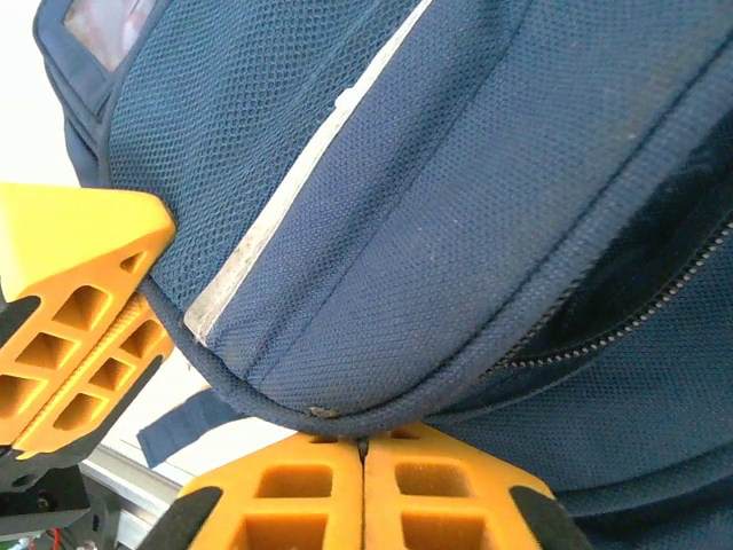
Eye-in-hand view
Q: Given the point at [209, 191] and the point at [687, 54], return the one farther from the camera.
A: The point at [209, 191]
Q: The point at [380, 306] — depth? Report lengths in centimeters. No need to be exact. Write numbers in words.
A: Eight centimetres
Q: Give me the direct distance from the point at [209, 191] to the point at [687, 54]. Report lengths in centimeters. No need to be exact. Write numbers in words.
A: Nine centimetres
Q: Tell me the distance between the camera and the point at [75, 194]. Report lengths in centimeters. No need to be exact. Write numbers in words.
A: Eleven centimetres
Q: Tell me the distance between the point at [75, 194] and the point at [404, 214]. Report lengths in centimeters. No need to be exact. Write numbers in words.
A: Eight centimetres
